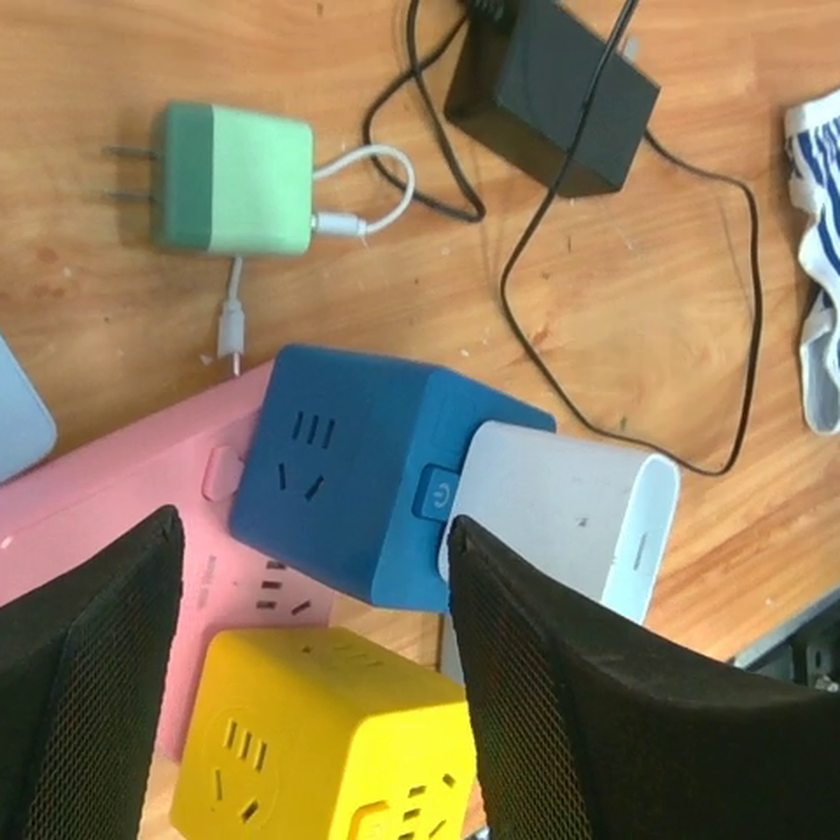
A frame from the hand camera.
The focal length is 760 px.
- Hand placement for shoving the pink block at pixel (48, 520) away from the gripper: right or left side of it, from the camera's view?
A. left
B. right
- B. right
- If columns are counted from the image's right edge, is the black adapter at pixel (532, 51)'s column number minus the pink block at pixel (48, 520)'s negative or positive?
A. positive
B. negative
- B. negative
